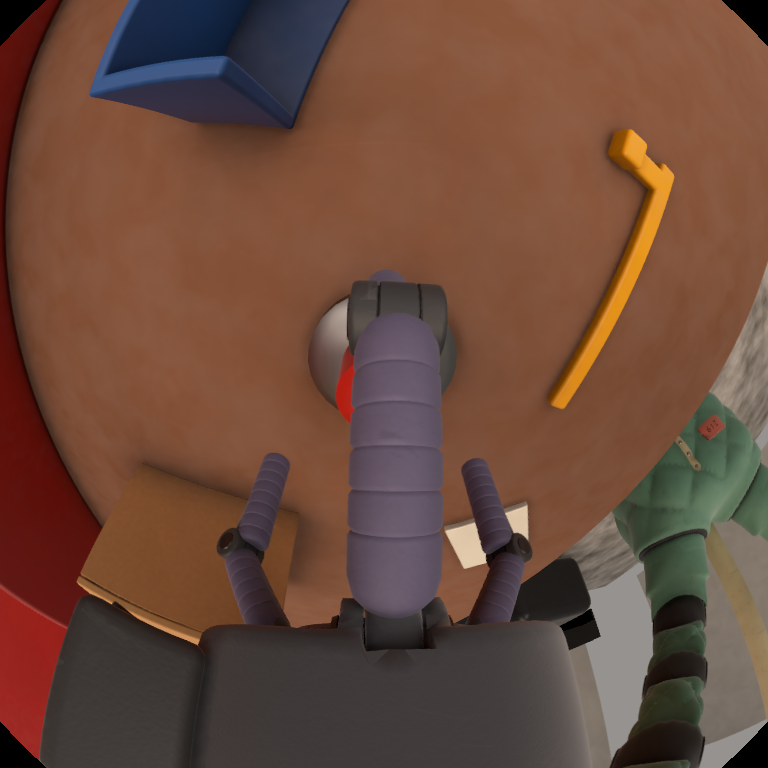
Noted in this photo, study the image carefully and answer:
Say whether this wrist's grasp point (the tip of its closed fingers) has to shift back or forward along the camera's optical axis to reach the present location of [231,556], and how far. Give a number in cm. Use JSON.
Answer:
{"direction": "back", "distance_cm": 3.7}

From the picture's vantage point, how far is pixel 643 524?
41.4 cm

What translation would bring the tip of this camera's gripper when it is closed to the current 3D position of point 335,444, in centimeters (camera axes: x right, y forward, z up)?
(-3.5, 9.8, -3.0)

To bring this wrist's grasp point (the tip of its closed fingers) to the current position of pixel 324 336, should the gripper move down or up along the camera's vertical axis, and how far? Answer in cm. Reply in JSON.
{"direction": "up", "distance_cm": 4.2}

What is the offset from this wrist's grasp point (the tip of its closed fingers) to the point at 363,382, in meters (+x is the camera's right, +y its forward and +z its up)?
(-0.001, -0.087, 0.016)

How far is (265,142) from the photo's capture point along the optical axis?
11.9 cm

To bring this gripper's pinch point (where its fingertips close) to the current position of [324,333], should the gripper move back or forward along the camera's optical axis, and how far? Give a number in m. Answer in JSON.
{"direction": "forward", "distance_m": 0.038}

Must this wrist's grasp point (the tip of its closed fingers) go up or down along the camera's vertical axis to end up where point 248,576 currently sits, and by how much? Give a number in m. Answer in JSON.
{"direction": "down", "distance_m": 0.050}

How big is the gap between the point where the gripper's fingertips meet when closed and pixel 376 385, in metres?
0.089

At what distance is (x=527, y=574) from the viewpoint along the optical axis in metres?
0.407

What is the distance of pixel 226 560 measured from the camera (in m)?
0.092

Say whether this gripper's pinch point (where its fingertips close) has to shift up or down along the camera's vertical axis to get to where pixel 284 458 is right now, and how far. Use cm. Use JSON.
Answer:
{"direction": "down", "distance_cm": 2.0}

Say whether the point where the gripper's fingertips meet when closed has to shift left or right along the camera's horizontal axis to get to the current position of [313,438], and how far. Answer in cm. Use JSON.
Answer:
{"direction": "left", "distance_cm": 5.1}

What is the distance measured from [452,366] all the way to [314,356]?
0.083m

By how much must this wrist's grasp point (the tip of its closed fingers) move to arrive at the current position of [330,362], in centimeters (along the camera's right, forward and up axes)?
(-2.9, 4.7, 2.8)

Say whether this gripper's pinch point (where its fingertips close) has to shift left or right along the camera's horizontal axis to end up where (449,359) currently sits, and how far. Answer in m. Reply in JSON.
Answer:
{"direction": "right", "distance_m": 0.041}

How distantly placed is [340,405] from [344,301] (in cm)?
5.6

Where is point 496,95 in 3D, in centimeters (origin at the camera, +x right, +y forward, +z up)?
(6.0, 10.5, 15.4)

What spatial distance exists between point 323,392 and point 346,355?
0.040 meters

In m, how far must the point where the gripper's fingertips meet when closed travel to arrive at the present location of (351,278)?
0.083
